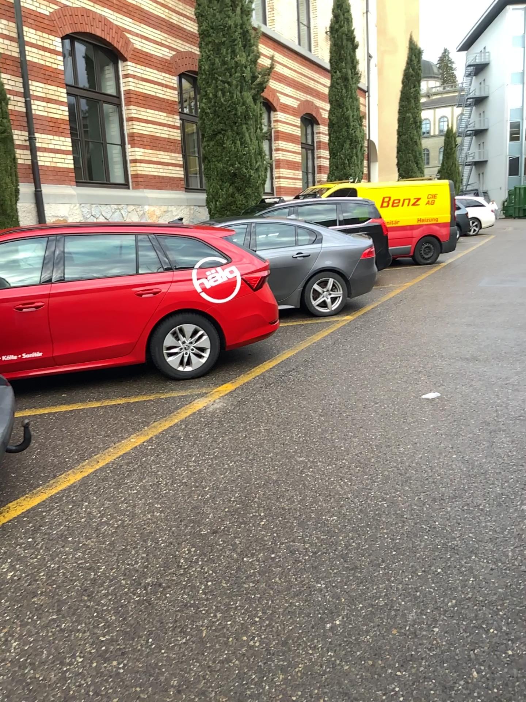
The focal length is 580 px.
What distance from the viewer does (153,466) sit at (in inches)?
141

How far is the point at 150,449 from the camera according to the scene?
383 centimetres

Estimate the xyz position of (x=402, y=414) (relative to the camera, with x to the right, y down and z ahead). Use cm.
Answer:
(103, 52, 426)

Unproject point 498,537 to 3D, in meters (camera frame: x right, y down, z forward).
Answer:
(1.09, 0.90, 2.69)

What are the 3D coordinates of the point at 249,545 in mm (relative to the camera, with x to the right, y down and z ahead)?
(-58, 939, 2705)

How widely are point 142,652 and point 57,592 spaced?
0.55 metres

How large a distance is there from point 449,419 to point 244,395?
1653 millimetres

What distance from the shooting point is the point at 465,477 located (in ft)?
10.7

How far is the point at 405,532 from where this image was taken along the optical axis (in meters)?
2.76

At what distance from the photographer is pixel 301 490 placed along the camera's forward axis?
10.5ft

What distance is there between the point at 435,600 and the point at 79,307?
3.71m

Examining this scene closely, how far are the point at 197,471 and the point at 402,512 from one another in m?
1.24

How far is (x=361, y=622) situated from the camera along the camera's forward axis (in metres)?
2.19

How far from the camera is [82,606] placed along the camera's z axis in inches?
92.0

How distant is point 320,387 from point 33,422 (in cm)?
230

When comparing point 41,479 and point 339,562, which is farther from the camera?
point 41,479

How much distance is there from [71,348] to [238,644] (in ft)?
11.2

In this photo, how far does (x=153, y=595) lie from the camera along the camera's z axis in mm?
2385

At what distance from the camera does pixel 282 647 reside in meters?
2.09
